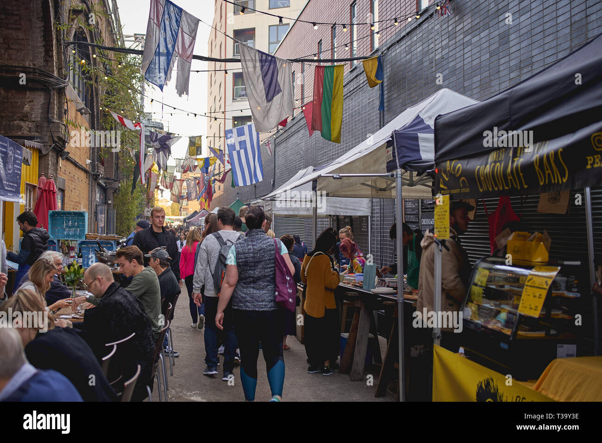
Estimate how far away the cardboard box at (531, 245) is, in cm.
389.6
